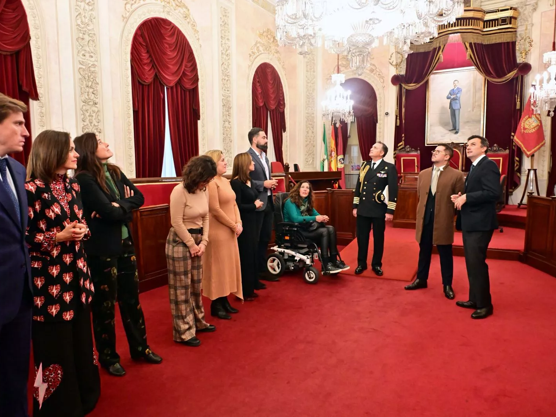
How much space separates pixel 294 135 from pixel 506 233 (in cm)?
532

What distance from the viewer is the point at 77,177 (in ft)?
7.61

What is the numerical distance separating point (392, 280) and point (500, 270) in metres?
1.61

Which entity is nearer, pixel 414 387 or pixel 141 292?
pixel 414 387

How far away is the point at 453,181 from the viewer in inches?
156

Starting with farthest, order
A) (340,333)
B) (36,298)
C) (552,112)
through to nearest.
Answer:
(552,112)
(340,333)
(36,298)

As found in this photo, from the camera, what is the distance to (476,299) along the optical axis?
361 centimetres

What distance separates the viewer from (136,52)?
5773 millimetres

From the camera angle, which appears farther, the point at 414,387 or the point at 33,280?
the point at 414,387

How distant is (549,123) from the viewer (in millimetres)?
8591

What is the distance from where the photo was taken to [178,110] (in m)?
6.59

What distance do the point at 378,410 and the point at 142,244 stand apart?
3101 millimetres

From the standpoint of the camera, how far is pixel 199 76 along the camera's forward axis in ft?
22.8

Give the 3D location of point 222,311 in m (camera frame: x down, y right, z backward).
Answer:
(0.91, -0.49, -3.56)

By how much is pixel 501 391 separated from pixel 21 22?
214 inches

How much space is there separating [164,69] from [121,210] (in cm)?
445

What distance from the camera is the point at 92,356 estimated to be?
2185 mm

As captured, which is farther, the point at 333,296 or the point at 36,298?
the point at 333,296

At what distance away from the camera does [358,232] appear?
4981 millimetres

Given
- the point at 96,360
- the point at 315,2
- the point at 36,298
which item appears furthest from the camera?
the point at 315,2

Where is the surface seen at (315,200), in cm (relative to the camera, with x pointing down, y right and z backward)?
(-14, 63, -681)

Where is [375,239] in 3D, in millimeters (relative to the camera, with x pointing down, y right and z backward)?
(375, 1188, -4905)

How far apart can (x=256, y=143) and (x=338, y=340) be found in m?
2.18
